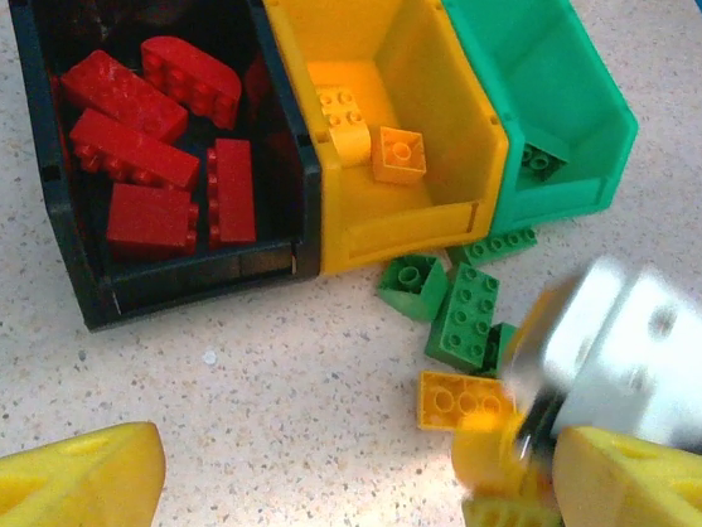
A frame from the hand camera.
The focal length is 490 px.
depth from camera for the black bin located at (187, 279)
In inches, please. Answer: 9.5
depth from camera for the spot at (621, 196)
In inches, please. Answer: 17.0
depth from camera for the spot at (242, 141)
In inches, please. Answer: 11.2
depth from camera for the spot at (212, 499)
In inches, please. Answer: 9.7
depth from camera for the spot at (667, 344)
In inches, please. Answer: 4.8
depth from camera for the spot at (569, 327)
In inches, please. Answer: 4.7
